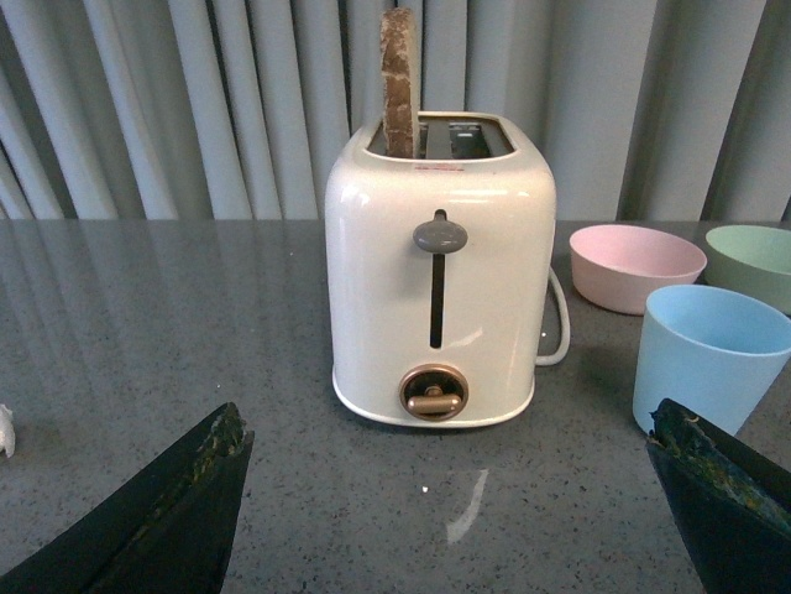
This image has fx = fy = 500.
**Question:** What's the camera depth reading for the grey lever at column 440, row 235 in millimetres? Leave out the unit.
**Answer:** 214

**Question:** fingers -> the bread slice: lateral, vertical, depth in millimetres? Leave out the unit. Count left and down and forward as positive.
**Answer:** [+6, -65, +243]

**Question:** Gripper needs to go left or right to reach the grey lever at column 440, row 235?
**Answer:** right

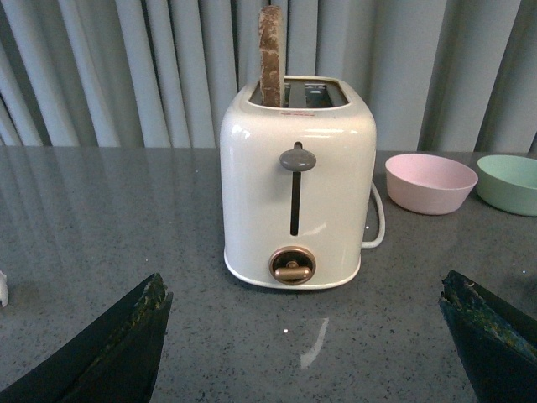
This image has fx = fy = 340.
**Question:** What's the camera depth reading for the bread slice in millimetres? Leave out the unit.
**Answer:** 281

